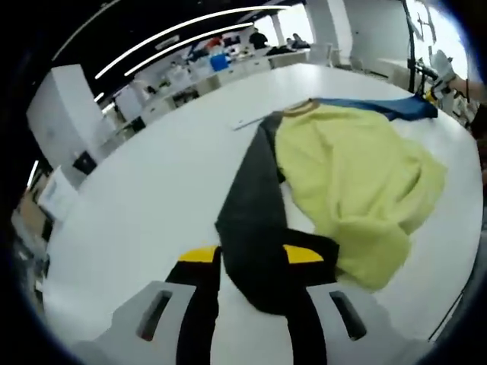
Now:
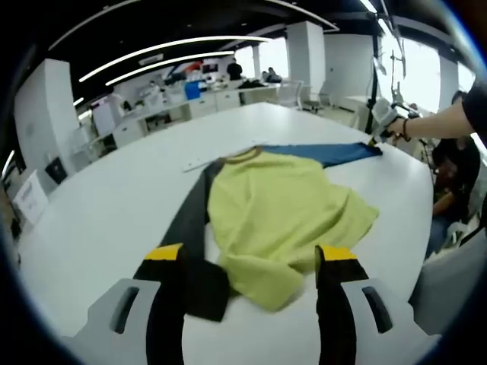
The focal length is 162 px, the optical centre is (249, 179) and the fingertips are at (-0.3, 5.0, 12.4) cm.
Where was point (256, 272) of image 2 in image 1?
[371, 237]
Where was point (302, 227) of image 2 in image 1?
[392, 182]
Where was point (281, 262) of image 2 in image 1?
[391, 222]
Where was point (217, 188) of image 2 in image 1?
[282, 142]
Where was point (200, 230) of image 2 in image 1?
[276, 190]
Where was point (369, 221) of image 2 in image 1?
[441, 178]
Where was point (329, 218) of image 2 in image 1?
[416, 171]
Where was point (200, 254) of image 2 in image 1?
[282, 223]
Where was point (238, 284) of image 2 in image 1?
[345, 257]
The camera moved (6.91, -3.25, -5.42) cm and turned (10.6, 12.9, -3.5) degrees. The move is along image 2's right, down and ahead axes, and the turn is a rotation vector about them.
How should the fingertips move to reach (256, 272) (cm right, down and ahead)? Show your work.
Match in image 1: (371, 237)
Lens distortion: too large to triangulate
Depth ≈ 16.8 cm
Right of the camera ≈ 0.8 cm
Down from the camera ≈ 10.9 cm
Offset = (right, down, depth) − fingertips = (0.8, 10.9, 16.8) − (-0.3, 5.0, 12.4) = (1.1, 5.9, 4.4) cm
Would closing now pinch that exact spot? no
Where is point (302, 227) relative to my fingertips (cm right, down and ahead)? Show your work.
Match in image 1: (392, 182)
Lens distortion: too large to triangulate
Depth ≈ 25.3 cm
Right of the camera ≈ 8.9 cm
Down from the camera ≈ 8.1 cm
Offset = (right, down, depth) − fingertips = (8.9, 8.1, 25.3) − (-0.3, 5.0, 12.4) = (9.2, 3.1, 12.9) cm
Would closing now pinch that exact spot? no
